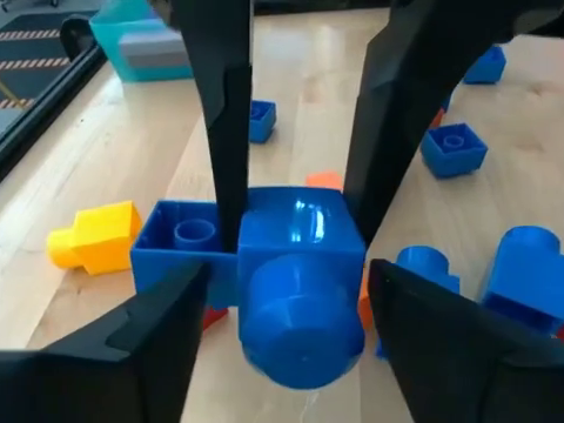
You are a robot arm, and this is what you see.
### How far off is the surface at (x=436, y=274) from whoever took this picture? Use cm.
19

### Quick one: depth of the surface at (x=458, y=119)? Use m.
0.33

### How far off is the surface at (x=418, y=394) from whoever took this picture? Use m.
0.08

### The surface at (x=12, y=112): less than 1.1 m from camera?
no

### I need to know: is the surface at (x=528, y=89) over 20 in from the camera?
no

